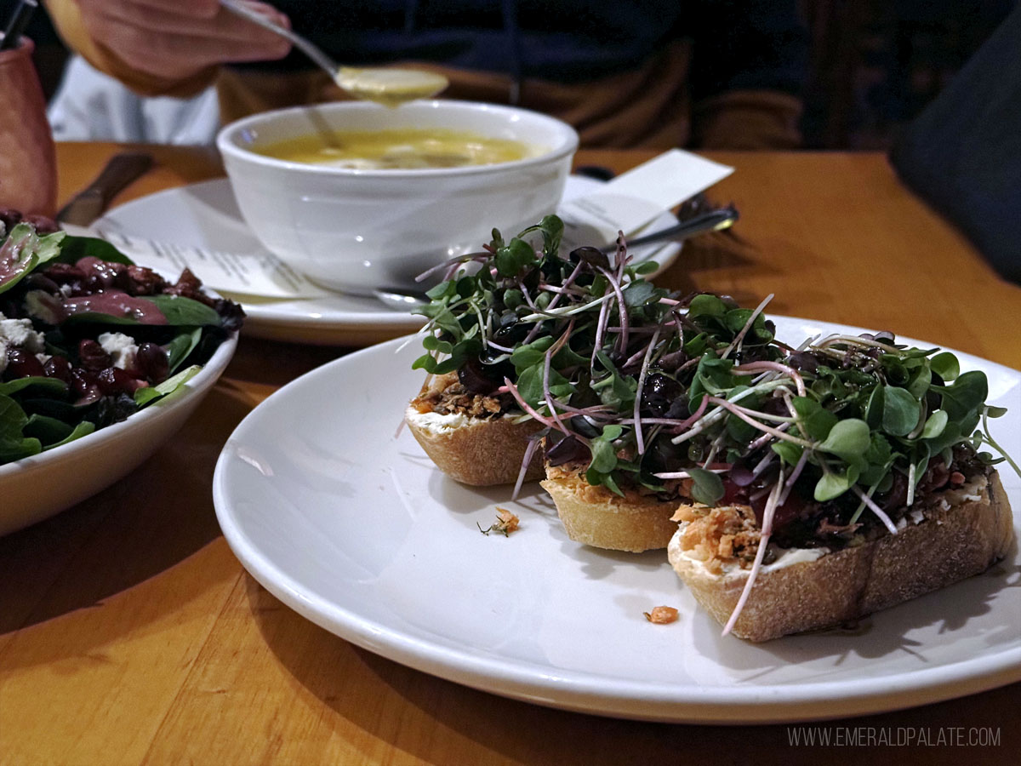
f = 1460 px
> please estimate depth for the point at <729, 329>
The point at <729, 329> sits about 0.403 m away.
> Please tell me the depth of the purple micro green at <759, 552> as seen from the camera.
Maybe 0.351 m.
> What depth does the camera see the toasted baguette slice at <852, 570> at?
I'd estimate 0.355 m.
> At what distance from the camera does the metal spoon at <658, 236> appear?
The depth is 0.562 m.
